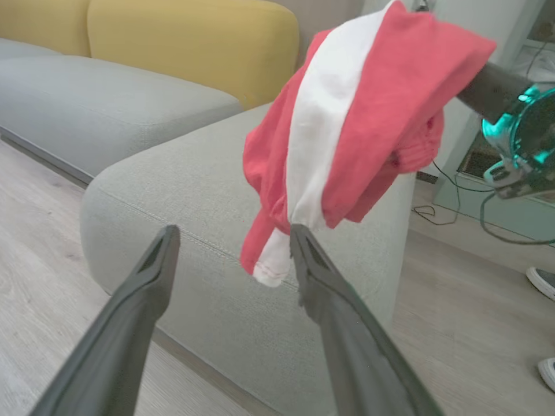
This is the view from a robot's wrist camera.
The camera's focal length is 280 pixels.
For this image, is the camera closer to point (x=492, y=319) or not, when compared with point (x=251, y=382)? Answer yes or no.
no
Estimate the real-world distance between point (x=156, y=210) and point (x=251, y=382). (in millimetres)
306
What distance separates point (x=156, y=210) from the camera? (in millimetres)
433
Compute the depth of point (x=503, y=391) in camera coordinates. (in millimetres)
660
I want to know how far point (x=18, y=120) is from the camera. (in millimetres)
994
